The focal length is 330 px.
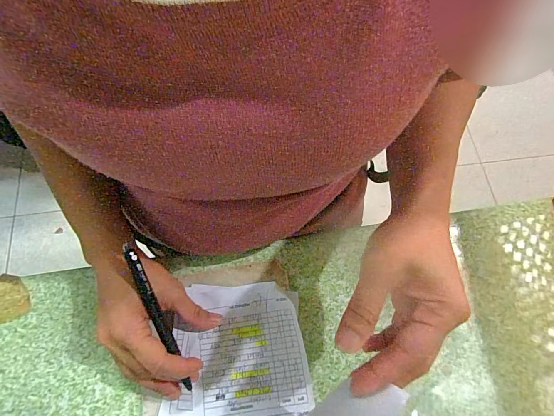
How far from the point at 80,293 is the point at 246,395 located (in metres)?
0.19

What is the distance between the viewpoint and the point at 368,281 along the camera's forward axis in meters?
0.20

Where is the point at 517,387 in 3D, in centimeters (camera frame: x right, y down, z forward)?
(22.2, 16.7, 30.4)

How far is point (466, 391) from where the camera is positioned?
11.96 inches

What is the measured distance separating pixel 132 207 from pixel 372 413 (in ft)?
0.76

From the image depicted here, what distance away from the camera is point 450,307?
189mm

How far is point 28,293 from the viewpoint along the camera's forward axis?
33.0cm

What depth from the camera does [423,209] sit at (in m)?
0.22

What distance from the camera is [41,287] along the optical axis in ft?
1.09

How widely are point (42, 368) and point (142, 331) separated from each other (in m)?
0.13

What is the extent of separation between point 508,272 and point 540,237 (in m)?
0.06

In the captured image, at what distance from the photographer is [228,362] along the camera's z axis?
1.001 feet

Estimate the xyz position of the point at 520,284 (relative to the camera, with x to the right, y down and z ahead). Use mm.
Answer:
(249, 78, 336)

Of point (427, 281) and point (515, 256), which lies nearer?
point (427, 281)

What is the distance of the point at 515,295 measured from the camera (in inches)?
13.04

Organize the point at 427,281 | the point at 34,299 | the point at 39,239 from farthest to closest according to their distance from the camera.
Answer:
the point at 39,239 > the point at 34,299 > the point at 427,281

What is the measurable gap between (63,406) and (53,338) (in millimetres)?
62

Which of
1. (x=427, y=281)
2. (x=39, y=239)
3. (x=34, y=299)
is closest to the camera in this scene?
(x=427, y=281)

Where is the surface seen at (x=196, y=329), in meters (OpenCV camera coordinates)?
(-0.078, 0.118, 0.318)

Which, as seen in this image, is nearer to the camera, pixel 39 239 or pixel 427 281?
pixel 427 281

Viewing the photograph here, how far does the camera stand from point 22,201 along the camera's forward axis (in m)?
1.24

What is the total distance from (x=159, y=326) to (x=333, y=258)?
0.18 meters
